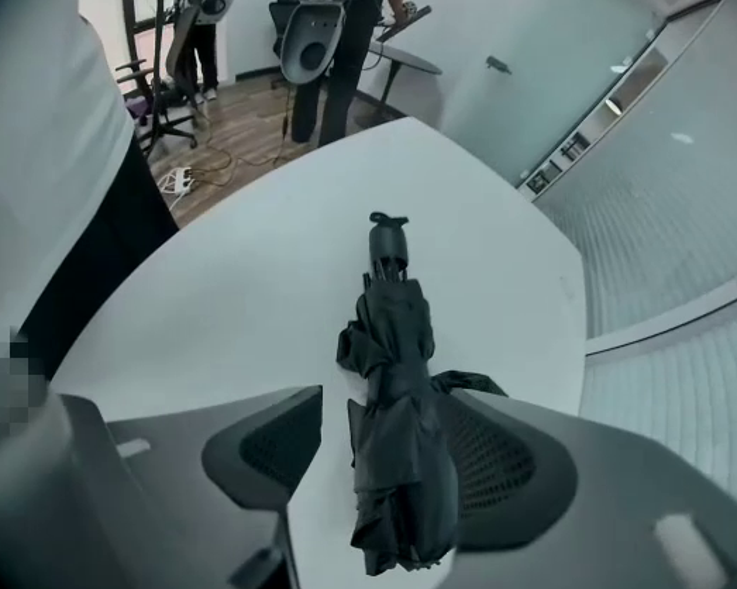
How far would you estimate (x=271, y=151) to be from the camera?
1.308 m

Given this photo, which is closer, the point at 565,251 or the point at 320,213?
the point at 320,213

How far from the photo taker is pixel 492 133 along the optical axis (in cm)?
150.5

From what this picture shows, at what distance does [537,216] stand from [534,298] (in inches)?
10.26

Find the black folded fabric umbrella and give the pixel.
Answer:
(398, 412)

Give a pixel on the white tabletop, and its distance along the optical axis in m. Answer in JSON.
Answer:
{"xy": [220, 312], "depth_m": 0.190}

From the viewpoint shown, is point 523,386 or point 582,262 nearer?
point 523,386

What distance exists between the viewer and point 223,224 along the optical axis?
0.222m

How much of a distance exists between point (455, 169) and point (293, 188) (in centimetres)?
32.6

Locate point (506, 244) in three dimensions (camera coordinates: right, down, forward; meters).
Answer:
(0.250, -0.091, 0.335)

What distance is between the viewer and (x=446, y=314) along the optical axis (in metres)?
0.248

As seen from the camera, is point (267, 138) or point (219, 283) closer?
point (219, 283)

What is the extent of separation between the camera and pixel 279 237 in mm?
234

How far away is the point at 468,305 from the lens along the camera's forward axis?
0.262 metres

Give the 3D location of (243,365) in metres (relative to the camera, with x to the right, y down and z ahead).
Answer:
(-0.116, 0.065, 0.179)

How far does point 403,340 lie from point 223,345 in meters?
0.166

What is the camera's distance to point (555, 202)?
762mm

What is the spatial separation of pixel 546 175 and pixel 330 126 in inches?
75.91

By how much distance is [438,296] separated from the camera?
0.837ft
